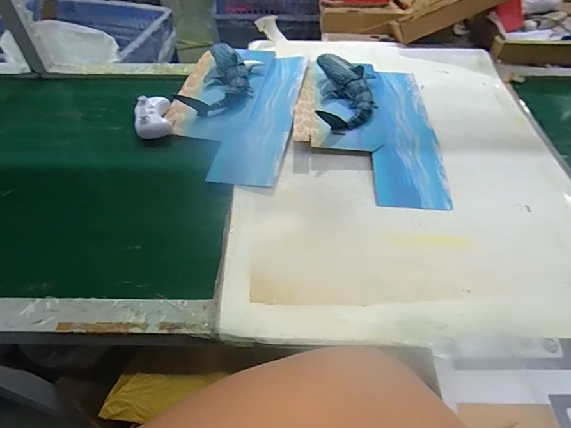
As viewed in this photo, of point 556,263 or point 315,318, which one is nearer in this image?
point 315,318

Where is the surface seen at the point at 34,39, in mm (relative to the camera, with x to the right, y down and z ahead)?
(-601, -416, 871)

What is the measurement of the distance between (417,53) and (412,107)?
0.267m

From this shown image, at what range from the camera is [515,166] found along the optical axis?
717 mm

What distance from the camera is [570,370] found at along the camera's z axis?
0.465m

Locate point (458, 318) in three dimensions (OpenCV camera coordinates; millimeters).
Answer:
(239, 146, 507)

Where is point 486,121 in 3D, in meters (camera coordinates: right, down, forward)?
(0.432, -0.196, 0.809)

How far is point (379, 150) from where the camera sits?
70.4 centimetres

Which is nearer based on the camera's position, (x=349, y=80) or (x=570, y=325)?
(x=570, y=325)

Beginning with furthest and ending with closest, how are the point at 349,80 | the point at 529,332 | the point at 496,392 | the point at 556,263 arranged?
the point at 349,80 → the point at 556,263 → the point at 529,332 → the point at 496,392

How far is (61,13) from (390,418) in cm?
250.5

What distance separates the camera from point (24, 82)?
36.47 inches

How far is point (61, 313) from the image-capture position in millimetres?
498

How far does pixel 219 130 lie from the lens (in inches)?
30.32

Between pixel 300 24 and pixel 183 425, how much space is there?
2092mm

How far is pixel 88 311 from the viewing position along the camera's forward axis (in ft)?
1.626

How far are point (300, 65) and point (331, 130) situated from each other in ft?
0.851

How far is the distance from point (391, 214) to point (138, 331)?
44.0cm

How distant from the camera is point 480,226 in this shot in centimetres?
61.0

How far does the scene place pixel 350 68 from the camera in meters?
0.801

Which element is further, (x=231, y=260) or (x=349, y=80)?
(x=349, y=80)

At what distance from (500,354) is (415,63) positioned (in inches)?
28.79

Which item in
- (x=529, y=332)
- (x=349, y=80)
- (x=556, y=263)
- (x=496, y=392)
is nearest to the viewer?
(x=496, y=392)
